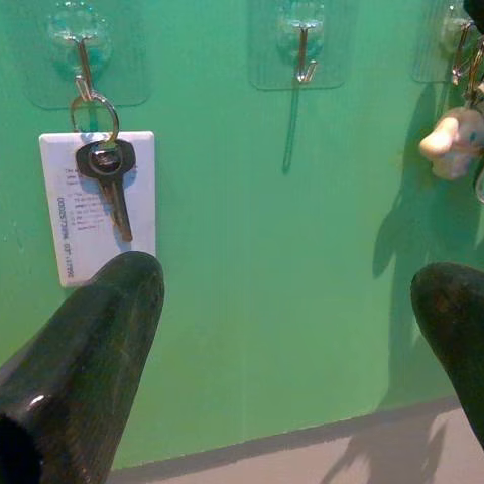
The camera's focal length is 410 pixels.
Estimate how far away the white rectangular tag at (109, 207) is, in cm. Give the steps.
True size ≈ 5.1 cm
Endpoints: (50, 210), (155, 206)
Size in pixels = √((155 − 50)² + (210 − 206)²) = 105 px
Distance = focal length × true size ÷ size in pixels = 410 × 5.1 ÷ 105 = 19.9 cm
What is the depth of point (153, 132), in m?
0.20
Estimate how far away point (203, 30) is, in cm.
18.9
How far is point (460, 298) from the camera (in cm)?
8.3
